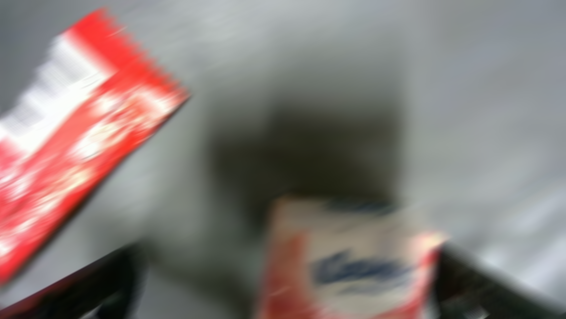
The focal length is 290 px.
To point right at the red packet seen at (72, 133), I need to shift 6 centimetres to the left and 4 centimetres up.
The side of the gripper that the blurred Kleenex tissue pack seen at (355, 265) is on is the right.
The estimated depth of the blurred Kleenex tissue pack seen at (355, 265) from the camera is 7 centimetres.
